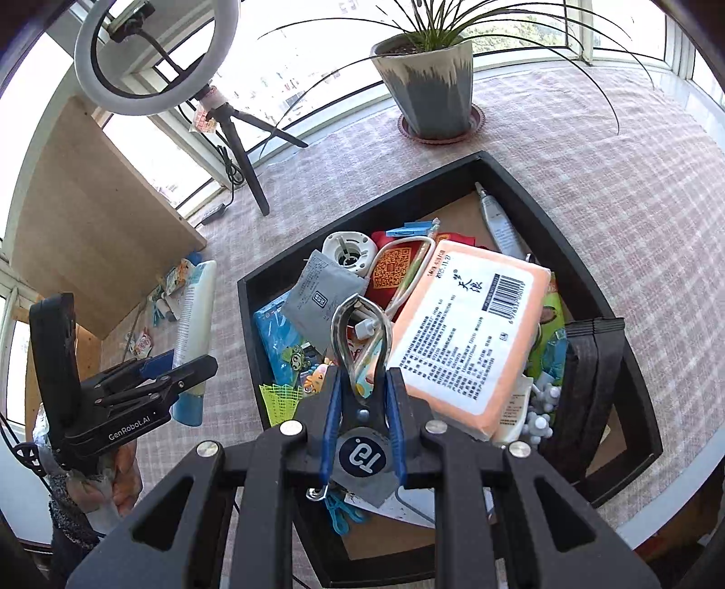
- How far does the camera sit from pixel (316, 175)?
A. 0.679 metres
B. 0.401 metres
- B.
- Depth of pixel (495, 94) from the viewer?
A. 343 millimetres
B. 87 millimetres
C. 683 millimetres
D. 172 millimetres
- A.
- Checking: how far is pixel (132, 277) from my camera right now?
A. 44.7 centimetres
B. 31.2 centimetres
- A.
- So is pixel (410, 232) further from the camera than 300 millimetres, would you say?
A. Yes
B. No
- B.
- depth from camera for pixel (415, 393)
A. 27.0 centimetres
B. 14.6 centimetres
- B.
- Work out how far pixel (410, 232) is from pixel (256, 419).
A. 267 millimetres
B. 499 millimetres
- A.
